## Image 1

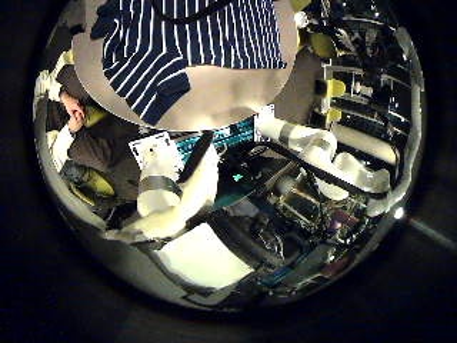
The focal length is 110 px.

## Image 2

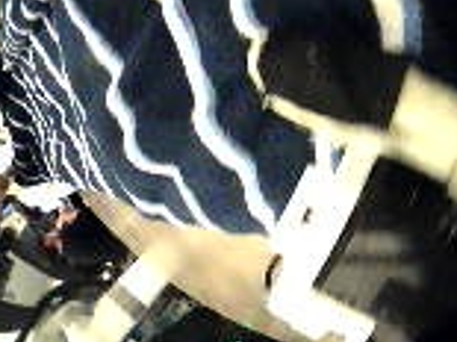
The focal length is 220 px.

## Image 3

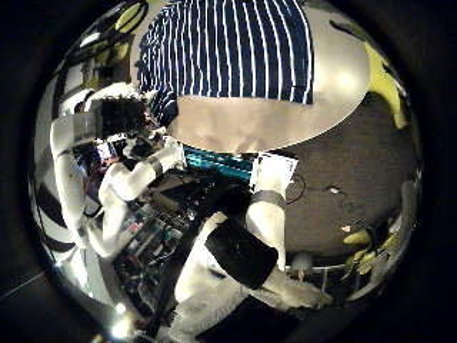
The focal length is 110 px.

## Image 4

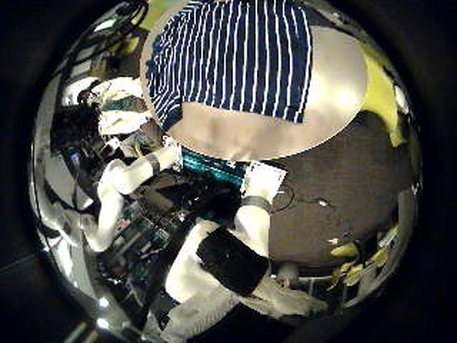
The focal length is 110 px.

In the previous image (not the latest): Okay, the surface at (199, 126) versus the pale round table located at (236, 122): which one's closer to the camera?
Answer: the pale round table located at (236, 122)
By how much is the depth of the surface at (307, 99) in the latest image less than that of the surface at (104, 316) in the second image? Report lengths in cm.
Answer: 22.8 centimetres
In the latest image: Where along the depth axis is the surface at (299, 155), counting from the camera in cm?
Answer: 89.1 centimetres
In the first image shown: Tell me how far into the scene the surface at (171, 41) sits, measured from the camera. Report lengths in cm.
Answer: 18.6 centimetres
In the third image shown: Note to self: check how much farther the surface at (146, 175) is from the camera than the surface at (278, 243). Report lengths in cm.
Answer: 20.2 centimetres
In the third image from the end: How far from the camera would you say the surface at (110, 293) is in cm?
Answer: 44.2 centimetres
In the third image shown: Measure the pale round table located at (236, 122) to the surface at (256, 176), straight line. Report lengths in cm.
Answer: 21.2 centimetres
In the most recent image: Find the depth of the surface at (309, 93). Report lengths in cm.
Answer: 17.7 centimetres
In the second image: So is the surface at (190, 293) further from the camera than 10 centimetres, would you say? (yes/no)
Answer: yes
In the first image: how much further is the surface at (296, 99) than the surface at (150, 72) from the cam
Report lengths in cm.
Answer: 174.8 centimetres
